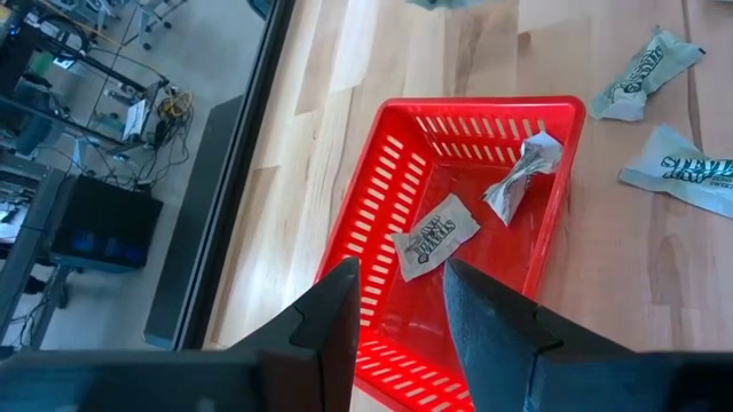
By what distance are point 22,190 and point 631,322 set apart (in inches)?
142.38

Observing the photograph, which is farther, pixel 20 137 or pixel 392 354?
pixel 20 137

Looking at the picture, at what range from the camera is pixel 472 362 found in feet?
0.28

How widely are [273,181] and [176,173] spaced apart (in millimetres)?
2395

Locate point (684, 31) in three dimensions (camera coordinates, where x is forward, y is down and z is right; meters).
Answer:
(0.193, -0.093, 0.165)

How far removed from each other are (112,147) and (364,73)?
3.33m

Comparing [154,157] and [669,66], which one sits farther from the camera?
[154,157]

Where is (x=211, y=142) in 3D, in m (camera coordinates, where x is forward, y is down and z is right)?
(2.281, -0.413, -0.978)

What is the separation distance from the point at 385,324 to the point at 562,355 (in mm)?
189

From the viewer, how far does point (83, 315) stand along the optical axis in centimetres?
256.9

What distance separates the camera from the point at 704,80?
0.590ft

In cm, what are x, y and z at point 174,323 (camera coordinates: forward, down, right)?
(189.4, 58.6, -100.3)

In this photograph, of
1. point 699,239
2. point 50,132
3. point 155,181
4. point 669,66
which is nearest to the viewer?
point 699,239

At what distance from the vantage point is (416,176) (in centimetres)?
24.6

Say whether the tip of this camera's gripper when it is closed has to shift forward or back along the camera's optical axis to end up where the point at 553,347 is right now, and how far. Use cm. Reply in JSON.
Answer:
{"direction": "back", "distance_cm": 5.1}

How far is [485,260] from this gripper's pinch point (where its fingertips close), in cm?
11.8

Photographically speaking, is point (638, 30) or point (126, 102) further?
point (126, 102)

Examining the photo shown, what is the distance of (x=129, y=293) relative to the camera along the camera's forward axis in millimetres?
2283

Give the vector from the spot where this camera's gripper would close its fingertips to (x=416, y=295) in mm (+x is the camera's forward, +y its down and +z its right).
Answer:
(122, 35, 19)

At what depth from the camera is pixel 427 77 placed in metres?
0.29

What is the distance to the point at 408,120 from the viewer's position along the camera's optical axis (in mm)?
224

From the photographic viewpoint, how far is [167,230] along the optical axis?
225.5 cm

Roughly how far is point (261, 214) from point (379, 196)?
0.548ft

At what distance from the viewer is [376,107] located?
1.020 feet

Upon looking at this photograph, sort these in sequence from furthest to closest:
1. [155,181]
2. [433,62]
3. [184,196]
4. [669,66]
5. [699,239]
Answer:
[155,181] → [184,196] → [433,62] → [669,66] → [699,239]

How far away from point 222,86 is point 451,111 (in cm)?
256.0

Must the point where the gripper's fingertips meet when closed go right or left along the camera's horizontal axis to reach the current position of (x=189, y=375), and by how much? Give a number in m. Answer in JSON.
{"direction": "left", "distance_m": 0.027}
